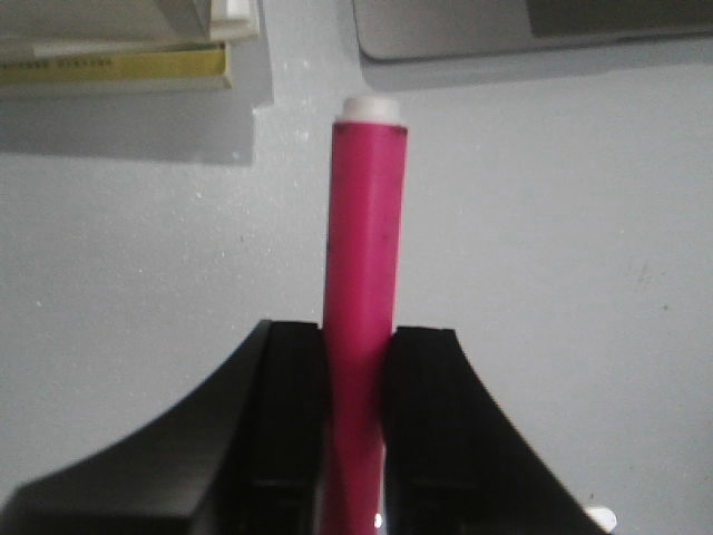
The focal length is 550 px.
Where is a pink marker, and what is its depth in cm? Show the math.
Pixel: (368, 134)
Endpoints: (324, 314), (391, 317)
Apparent span = √((391 − 324)² + (317 − 314)²) = 67 px
Physical span ≈ 1.3 cm
Distance from the camera = focal length × physical span ÷ apparent span = 550 × 1.3 ÷ 67 = 10.7 cm
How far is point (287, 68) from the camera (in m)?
0.27
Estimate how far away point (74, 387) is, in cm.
23.1
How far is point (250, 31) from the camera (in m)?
0.24
